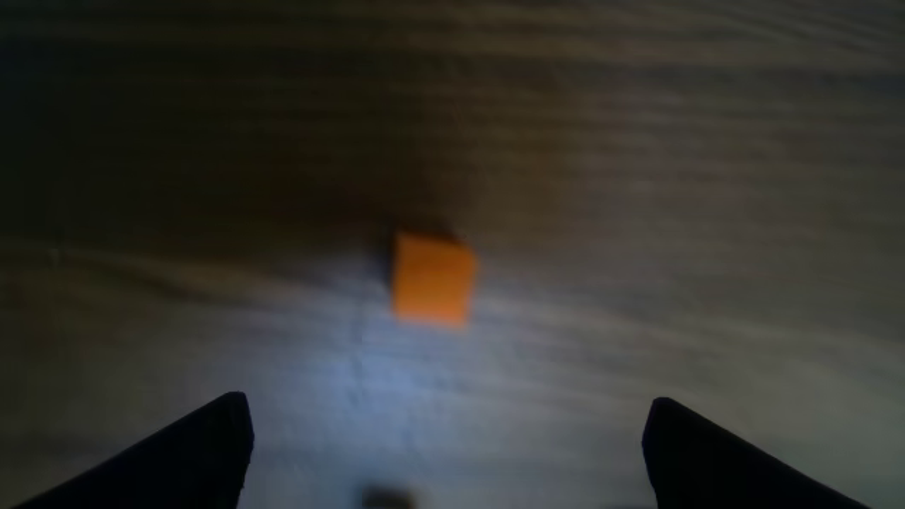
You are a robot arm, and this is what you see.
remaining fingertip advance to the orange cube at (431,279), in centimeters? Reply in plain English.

Counting only the direction the gripper points, the orange cube at (431,279) is ahead of the jaw tips by 6.6 cm.

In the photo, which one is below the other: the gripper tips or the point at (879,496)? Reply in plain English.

The point at (879,496) appears below the gripper tips in the photo.

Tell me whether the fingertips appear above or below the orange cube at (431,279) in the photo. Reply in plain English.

In the photo, the fingertips are below the orange cube at (431,279).

